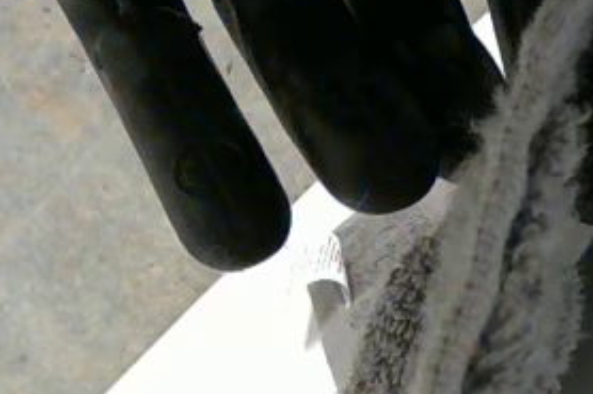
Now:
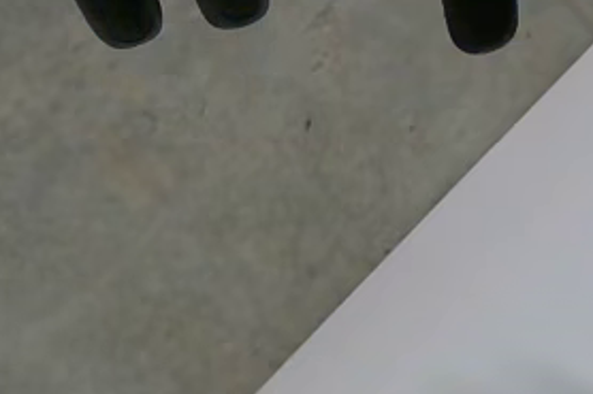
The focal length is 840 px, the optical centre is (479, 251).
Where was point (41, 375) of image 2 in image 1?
out of view
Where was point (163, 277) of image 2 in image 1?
[94, 207]
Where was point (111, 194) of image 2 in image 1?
[45, 129]
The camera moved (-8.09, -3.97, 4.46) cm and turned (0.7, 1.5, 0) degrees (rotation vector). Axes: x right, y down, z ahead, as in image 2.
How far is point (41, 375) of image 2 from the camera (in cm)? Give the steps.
Match in image 1: out of view, so can't triangulate
Depth by eye: about 49.2 cm
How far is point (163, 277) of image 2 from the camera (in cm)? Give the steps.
Match in image 1: (94, 207)
Lens distortion: small
Corrected for the turn = (94, 207) rotated by (-0.7, -1.5, 0) degrees = (67, 217)
Shift in x = 67 - 163 = -96 px
Pixels from centre = 67 - 479 = -412 px
Depth = (focal length * move right - pixels from centre * move ahead) / shift = (840 * (-8.09) - (-412) * 4.46) / (-96) = (-6795.6 - (-1837.52)) / (-96) = -4958.08 / (-96) = 51.6 cm
